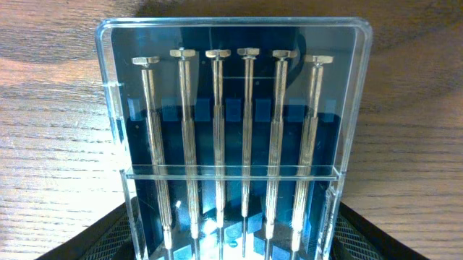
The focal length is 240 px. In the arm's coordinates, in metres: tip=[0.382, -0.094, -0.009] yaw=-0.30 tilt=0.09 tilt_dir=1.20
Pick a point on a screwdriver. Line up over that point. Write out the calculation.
Screwdriver: at (319, 61)
Going straight down, the gripper lands at: (228, 215)
Gap right in the image ≈ 0.025 m
Gap up in the image ≈ 0.061 m
Image right, in the arm's axes = (cos(yaw), sin(yaw)) = (cos(-0.30), sin(-0.30)) = (0.955, -0.296)
Image up, in the arm's axes = (-sin(yaw), cos(yaw)) = (0.296, 0.955)
Move = gap right · image right + gap up · image up = 0.025 · (0.955, -0.296) + 0.061 · (0.296, 0.955) = (0.042, 0.051) m
New position = tip + move = (0.382, -0.094) + (0.042, 0.051) = (0.424, -0.043) m
Distance to move = √(0.042² + 0.051²) = 0.066 m
Lined up to begin with (within 0.02 m)? 0.066 ≥ 0.02, so no
